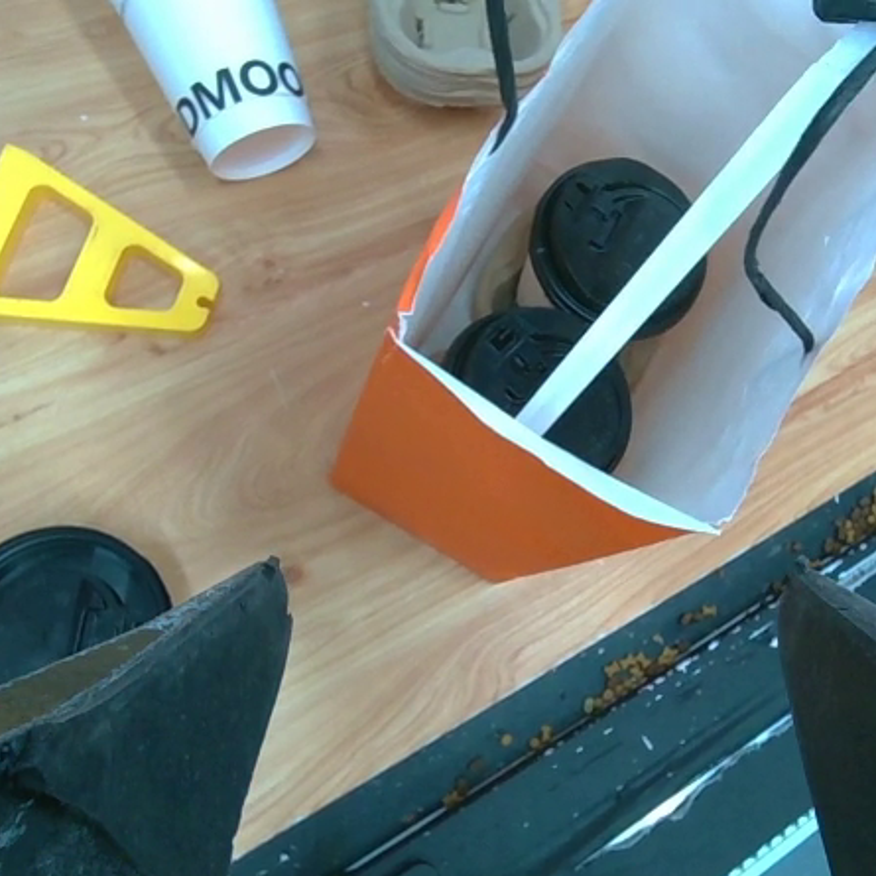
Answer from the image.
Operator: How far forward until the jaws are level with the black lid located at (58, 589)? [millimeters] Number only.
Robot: 121
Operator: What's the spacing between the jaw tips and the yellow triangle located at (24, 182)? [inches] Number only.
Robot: 16.9
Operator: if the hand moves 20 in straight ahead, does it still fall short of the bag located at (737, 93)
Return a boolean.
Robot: False
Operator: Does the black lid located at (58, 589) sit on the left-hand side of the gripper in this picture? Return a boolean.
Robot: True
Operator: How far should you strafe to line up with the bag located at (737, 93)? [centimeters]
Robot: right: 8.6
